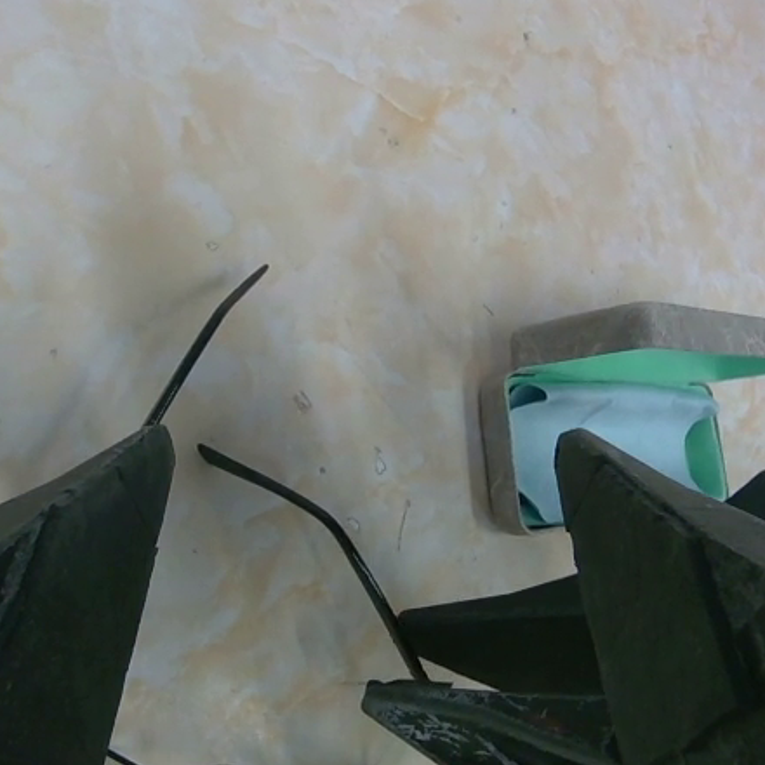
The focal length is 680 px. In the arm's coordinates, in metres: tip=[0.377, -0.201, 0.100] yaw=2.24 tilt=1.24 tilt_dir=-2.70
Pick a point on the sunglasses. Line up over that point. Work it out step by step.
Sunglasses: at (362, 565)
Where the gripper would land: (224, 485)
Offset right in the picture ~ 0.054 m
Offset up in the picture ~ -0.025 m
Picture right, in the arm's axes = (cos(yaw), sin(yaw)) = (cos(2.24), sin(2.24)) = (-0.620, 0.784)
Picture up, in the arm's axes = (-sin(yaw), cos(yaw)) = (-0.784, -0.620)
Move = offset right * picture right + offset up * picture up = 0.054 * (-0.620, 0.784) + (-0.025) * (-0.784, -0.620) = (-0.014, 0.058) m
New position = tip + move = (0.377, -0.201) + (-0.014, 0.058) = (0.363, -0.143) m
Length of the move = sqrt((-0.014)**2 + 0.058**2) = 0.060 m
Lined up before the move (within 0.02 m)? 0.060 >= 0.02, so no
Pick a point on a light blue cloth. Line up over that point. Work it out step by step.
Light blue cloth: at (612, 416)
Where the gripper would land: (224, 485)
Offset right in the picture ~ 0.180 m
Offset up in the picture ~ 0.042 m
Picture right, in the arm's axes = (cos(yaw), sin(yaw)) = (cos(2.24), sin(2.24)) = (-0.620, 0.784)
Picture up, in the arm's axes = (-sin(yaw), cos(yaw)) = (-0.784, -0.620)
Move = offset right * picture right + offset up * picture up = 0.180 * (-0.620, 0.784) + 0.042 * (-0.784, -0.620) = (-0.145, 0.115) m
New position = tip + move = (0.377, -0.201) + (-0.145, 0.115) = (0.232, -0.086) m
Length of the move = sqrt((-0.145)**2 + 0.115**2) = 0.185 m
Lined up before the move (within 0.02 m)? 0.185 >= 0.02, so no
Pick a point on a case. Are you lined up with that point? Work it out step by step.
Case: at (665, 339)
Where the gripper would land: (224, 485)
Offset right in the picture ~ 0.120 m
Offset up in the picture ~ 0.048 m
Picture right, in the arm's axes = (cos(yaw), sin(yaw)) = (cos(2.24), sin(2.24)) = (-0.620, 0.784)
Picture up, in the arm's axes = (-sin(yaw), cos(yaw)) = (-0.784, -0.620)
Move = offset right * picture right + offset up * picture up = 0.120 * (-0.620, 0.784) + 0.048 * (-0.784, -0.620) = (-0.112, 0.064) m
New position = tip + move = (0.377, -0.201) + (-0.112, 0.064) = (0.265, -0.137) m
Length of the move = sqrt((-0.112)**2 + 0.064**2) = 0.129 m
Lined up (within 0.02 m)? 0.129 >= 0.02, so no
